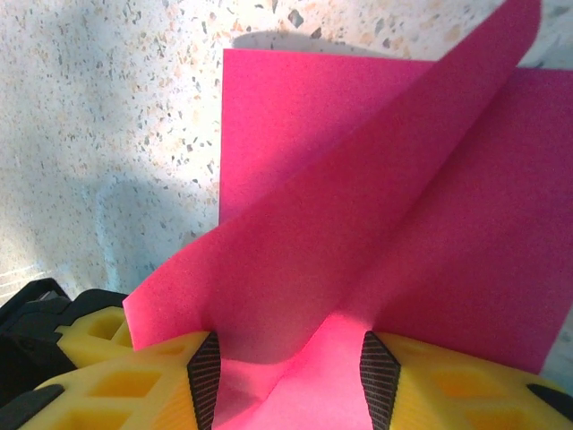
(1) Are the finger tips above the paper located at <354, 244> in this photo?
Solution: no
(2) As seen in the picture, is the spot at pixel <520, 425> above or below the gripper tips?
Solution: below
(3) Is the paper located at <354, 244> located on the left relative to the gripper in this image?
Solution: no
